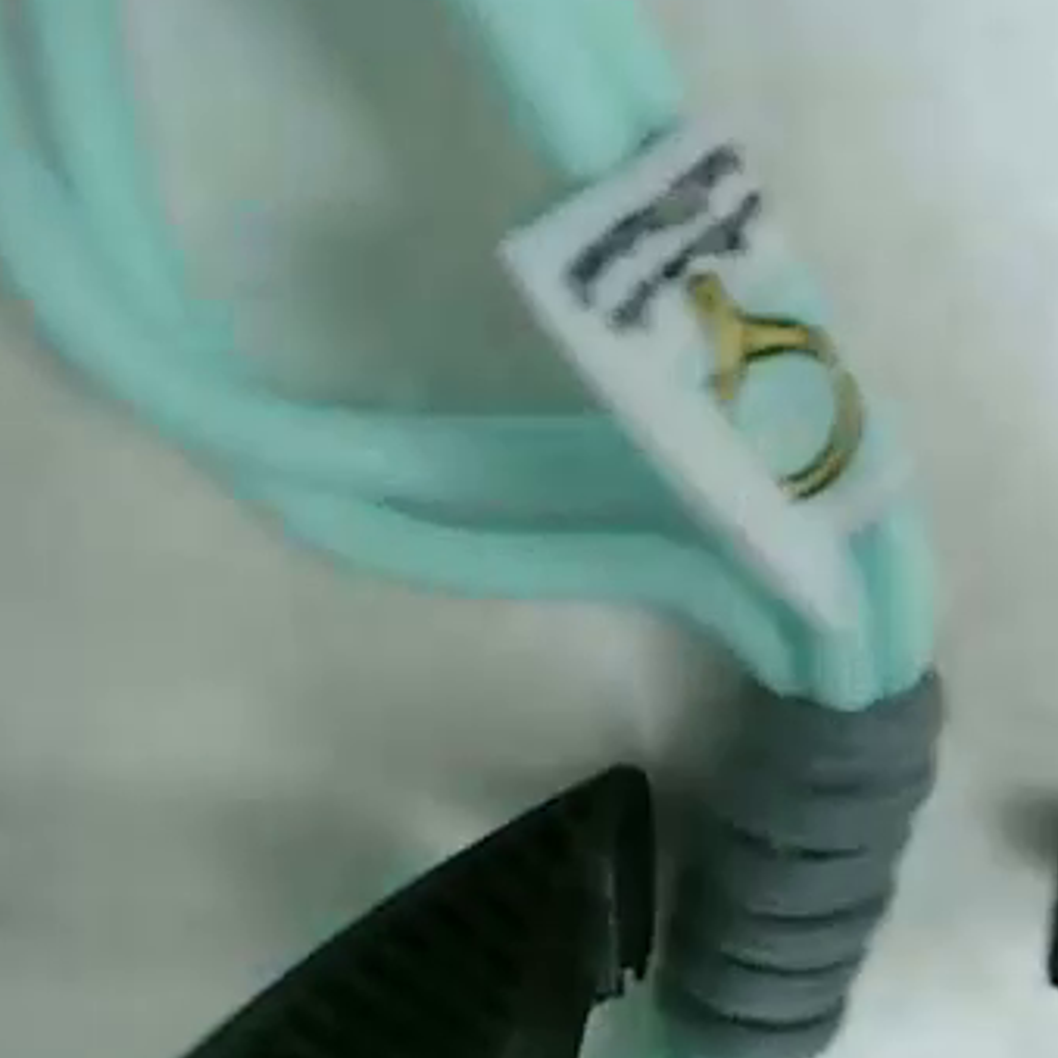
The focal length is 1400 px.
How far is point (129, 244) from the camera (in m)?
0.112
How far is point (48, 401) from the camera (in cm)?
12.2
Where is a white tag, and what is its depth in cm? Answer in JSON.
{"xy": [700, 319], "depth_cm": 10.0}
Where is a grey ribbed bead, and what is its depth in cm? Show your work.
Position in the image: (794, 850)
Edge pixels: (689, 819), (895, 892)
Apparent size = √((895 - 689)² + (892 - 819)²) = 219 px
Actual size ≈ 2.0 cm
Distance = focal length · actual size / apparent size = 1400 · 2.0 / 219 = 12.8 cm
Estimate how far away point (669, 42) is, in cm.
11.0
